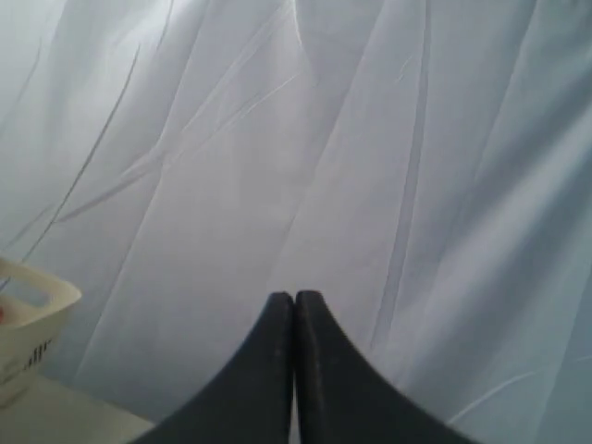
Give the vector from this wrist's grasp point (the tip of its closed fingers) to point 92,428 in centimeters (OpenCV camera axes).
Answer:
(-26.2, 25.8, 47.2)

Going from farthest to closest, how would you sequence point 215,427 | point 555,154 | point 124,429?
point 555,154 → point 124,429 → point 215,427

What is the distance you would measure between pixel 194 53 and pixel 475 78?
1.596ft

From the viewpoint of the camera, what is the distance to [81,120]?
2.648ft

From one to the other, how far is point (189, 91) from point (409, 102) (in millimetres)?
383

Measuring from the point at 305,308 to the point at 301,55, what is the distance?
746 mm

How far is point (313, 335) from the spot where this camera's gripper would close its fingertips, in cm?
3.0

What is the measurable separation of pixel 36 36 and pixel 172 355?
615mm

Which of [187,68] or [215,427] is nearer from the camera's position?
[215,427]

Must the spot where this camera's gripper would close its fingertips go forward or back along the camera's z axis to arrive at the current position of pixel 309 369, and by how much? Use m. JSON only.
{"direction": "back", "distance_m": 0.038}

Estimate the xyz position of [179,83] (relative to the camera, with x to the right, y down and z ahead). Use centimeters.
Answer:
(-20.1, -20.8, 80.2)

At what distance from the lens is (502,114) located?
778mm

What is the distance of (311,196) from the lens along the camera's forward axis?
78.6cm

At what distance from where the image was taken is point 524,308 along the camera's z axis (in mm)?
764

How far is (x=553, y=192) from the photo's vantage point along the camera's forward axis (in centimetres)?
76.9

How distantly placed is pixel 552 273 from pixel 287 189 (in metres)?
0.463

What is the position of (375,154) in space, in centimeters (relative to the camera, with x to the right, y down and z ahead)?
(13.9, -8.3, 78.4)

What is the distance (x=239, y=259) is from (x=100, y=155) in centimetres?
30.4

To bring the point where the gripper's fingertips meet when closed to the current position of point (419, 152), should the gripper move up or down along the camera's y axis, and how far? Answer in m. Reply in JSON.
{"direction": "up", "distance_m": 0.120}

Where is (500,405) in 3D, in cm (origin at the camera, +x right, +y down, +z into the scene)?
(34.0, 33.5, 75.9)

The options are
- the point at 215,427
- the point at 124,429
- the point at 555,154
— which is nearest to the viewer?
the point at 215,427

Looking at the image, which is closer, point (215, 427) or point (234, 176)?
point (215, 427)

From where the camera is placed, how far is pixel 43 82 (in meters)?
0.815

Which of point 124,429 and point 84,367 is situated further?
point 84,367

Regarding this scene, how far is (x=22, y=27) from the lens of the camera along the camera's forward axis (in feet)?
2.710

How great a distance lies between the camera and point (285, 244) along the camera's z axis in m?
0.786

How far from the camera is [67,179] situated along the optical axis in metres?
0.806
